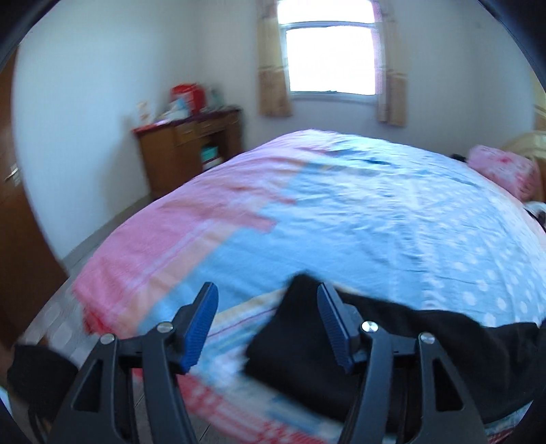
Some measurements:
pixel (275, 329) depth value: 0.180m.
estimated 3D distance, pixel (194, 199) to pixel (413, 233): 0.464m.
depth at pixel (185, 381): 0.147m.
